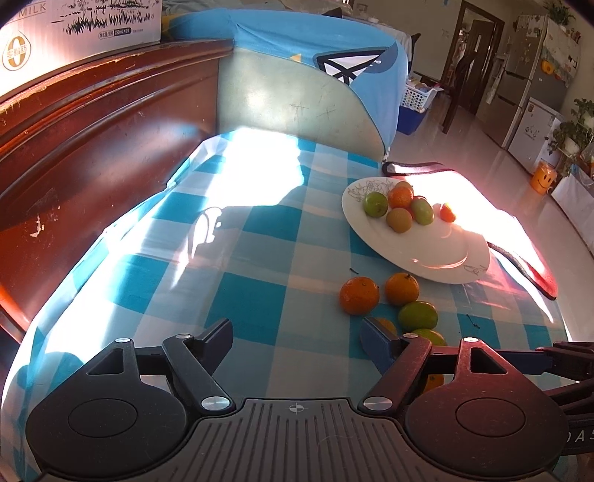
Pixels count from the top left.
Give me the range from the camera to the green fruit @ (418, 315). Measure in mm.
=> Estimated at 206 mm.
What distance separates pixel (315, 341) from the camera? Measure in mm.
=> I'd estimate 204 mm.
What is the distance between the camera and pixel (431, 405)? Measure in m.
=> Depth: 0.054 m.
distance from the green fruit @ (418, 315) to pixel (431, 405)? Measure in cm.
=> Around 16.6 cm, point to point.
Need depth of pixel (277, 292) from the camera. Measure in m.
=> The depth is 0.230 m.
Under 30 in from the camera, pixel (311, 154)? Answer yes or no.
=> Yes.
